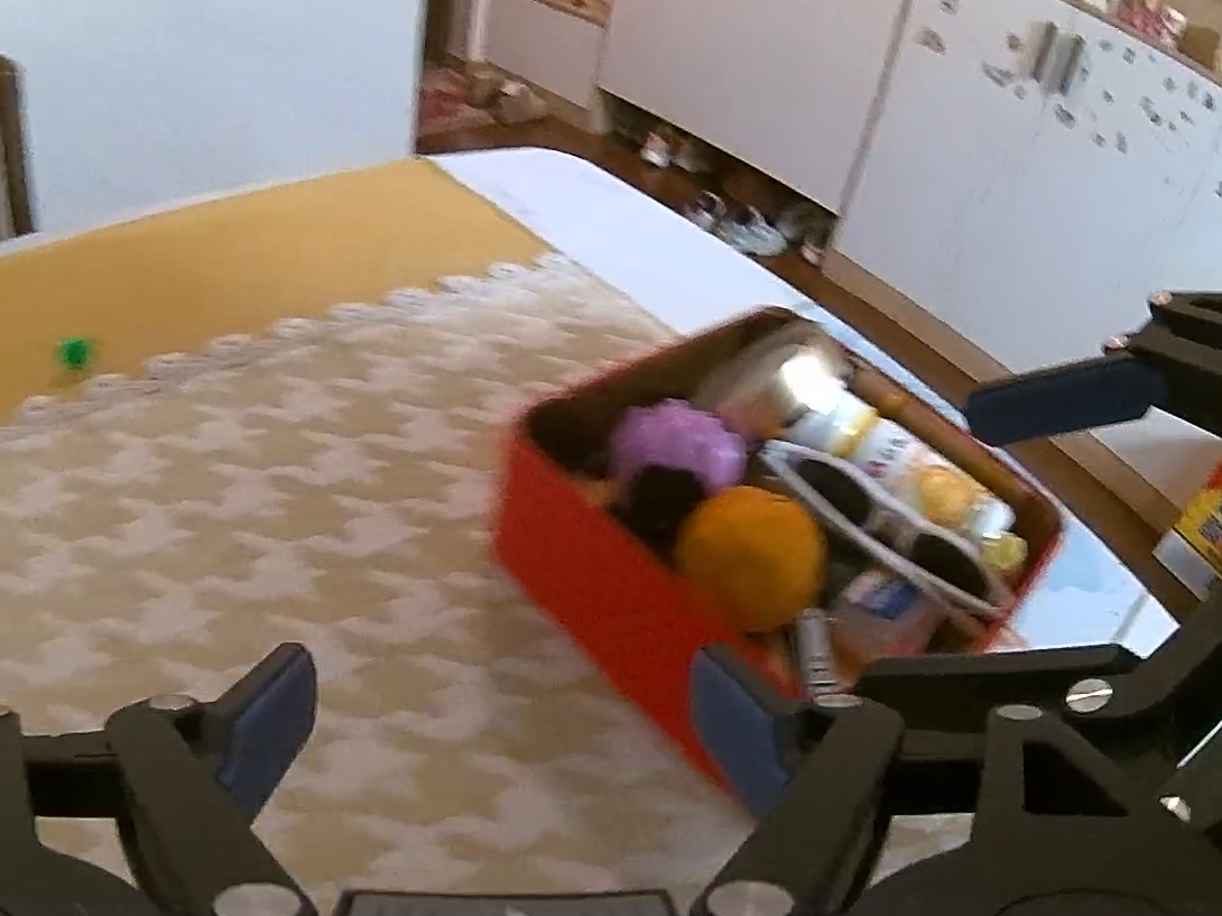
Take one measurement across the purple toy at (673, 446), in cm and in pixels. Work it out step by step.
Real span ~ 5.5 cm
Endpoints: (610, 449), (744, 444)
Apparent span = sqrt((744 - 610)**2 + (449 - 444)**2) = 134 px
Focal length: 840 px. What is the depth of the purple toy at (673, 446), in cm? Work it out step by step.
Distance = focal length * real span / apparent span = 840 * 5.5 / 134 = 34.5 cm
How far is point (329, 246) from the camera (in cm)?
49.8
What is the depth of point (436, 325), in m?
0.449
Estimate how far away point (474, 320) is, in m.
0.456
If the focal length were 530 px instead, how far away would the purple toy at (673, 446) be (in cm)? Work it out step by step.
Distance = focal length * real span / apparent span = 530 * 5.5 / 134 = 21.8 cm
